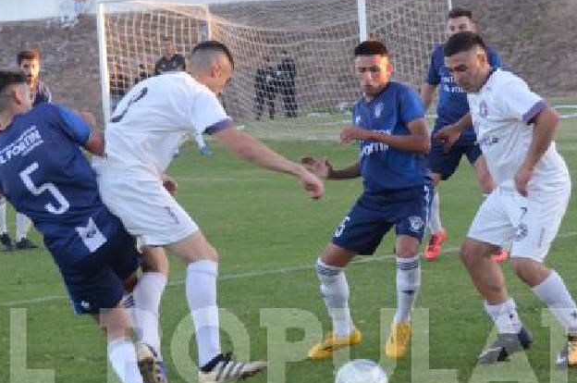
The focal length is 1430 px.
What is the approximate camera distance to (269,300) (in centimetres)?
1157

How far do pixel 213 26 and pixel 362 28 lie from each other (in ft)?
25.8

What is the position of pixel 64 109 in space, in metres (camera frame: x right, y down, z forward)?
(-1.23, -0.45, 7.83)

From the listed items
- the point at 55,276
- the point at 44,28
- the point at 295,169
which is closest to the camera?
the point at 295,169

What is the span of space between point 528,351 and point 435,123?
5694mm

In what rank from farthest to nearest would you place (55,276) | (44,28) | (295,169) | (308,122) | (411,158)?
1. (44,28)
2. (308,122)
3. (55,276)
4. (411,158)
5. (295,169)

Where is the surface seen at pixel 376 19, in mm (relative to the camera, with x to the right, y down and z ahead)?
(2079, -4038, 33612)

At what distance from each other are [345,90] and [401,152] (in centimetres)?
2357

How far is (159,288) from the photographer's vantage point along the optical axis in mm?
8476

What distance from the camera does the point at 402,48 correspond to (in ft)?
103

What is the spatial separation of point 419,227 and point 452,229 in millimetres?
6382

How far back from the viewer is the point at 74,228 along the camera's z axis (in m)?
7.75

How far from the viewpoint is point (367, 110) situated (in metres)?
9.74

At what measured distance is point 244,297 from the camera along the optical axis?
11.8 m

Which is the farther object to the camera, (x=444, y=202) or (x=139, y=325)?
(x=444, y=202)

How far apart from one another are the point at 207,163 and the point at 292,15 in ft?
41.3

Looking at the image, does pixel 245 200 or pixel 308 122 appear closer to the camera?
pixel 245 200

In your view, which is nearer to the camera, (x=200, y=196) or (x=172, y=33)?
(x=200, y=196)

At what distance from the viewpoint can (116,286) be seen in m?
8.01

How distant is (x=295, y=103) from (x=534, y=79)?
15.1 m

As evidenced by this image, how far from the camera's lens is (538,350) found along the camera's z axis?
8.98 meters

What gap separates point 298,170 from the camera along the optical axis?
24.8 ft

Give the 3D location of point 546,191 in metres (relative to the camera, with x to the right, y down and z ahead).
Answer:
(1.54, 0.00, 8.52)
